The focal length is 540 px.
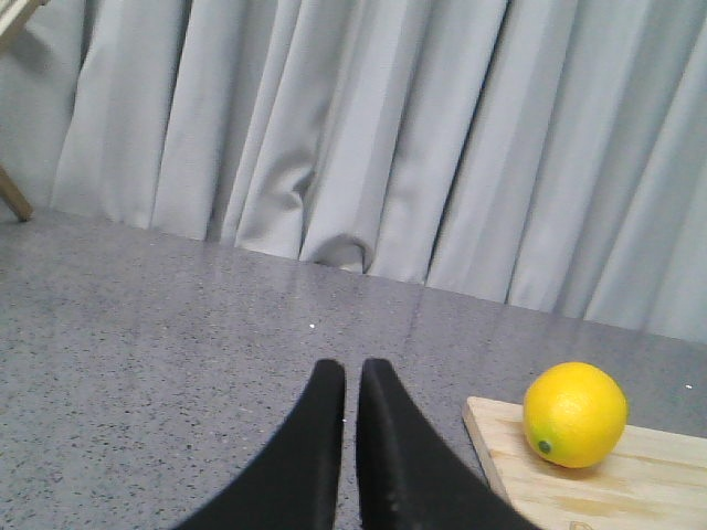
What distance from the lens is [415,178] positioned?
736mm

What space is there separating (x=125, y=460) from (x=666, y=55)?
0.765 metres

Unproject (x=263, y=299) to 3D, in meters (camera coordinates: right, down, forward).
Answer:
(-0.100, 0.062, 0.598)

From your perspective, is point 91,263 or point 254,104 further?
point 254,104

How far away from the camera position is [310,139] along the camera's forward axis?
28.72 inches

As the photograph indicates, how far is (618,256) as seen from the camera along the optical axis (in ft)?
2.512

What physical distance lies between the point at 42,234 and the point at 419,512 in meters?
0.674

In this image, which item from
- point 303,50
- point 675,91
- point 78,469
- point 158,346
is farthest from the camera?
point 675,91

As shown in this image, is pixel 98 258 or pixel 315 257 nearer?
pixel 98 258

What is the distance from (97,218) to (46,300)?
260mm

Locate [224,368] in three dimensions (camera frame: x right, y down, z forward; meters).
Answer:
(-0.105, 0.102, 0.445)

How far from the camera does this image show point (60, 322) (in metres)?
0.455

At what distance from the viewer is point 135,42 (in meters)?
0.656

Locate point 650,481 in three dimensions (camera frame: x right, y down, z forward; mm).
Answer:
(215, 173, 398)

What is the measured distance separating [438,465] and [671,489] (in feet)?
1.371

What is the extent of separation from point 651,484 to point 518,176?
422 millimetres

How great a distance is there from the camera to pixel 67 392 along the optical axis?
0.372 metres

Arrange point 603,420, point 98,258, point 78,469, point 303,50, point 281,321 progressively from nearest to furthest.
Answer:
point 78,469 → point 603,420 → point 281,321 → point 98,258 → point 303,50

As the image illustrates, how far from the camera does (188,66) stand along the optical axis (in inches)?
26.43

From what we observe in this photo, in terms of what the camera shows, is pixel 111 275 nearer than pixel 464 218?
Yes

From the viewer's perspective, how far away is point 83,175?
70.3cm

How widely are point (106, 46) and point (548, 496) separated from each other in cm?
65.2

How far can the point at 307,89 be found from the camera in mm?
691
